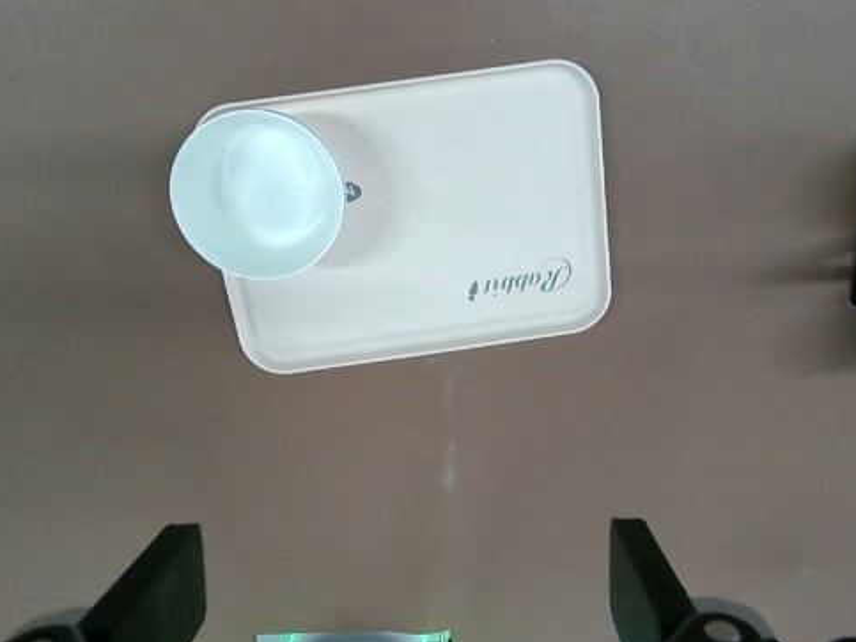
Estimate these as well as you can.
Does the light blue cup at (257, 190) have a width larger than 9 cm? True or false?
True
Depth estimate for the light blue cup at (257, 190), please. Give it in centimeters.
51.3 cm
